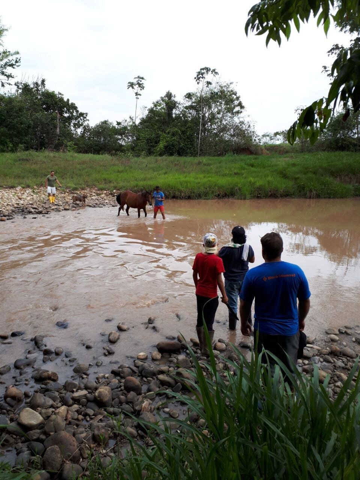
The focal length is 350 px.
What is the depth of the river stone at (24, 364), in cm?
444.9
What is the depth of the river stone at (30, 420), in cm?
335.2
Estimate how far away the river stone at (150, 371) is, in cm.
426.2
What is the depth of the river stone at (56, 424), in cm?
330.3
